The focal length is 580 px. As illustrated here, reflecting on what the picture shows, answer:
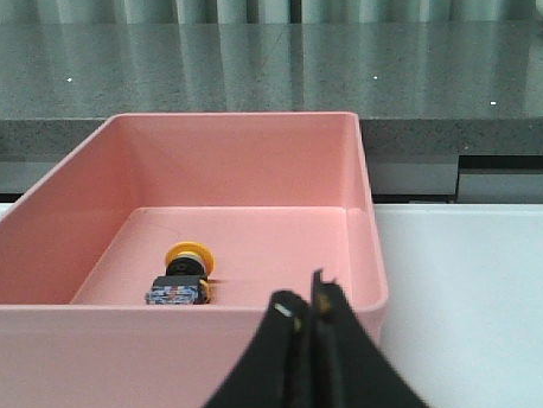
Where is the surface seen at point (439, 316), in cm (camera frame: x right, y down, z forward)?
(12.4, 8.3, 43.3)

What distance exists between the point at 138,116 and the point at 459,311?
0.34 m

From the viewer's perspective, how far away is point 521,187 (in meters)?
0.59

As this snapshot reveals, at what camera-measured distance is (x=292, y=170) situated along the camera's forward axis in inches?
22.78

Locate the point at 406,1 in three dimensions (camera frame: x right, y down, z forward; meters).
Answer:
(0.267, -0.401, 1.133)

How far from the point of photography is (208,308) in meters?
0.28

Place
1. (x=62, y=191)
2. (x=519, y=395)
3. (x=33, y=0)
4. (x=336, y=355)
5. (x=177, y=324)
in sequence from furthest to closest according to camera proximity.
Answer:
(x=33, y=0) → (x=62, y=191) → (x=519, y=395) → (x=177, y=324) → (x=336, y=355)

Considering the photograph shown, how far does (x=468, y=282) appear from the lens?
1.537ft

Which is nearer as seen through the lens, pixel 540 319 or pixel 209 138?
pixel 540 319

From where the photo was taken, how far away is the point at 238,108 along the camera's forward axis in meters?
0.61

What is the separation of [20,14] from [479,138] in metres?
1.03

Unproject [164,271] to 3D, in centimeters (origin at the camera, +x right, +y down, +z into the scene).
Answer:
(-9.0, 5.6, 49.9)

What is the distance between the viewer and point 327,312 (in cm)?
10.0

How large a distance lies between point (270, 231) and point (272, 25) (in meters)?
0.66

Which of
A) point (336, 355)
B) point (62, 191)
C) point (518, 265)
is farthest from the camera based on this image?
point (518, 265)

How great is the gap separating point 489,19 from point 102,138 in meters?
0.86

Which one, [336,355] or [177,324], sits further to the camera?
[177,324]

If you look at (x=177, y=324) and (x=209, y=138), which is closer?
(x=177, y=324)

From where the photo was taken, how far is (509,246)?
20.33 inches

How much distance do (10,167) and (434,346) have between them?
47.0cm

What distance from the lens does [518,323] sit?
42.1cm

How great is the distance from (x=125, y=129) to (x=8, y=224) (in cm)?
20.6

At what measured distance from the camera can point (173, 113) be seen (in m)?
0.57
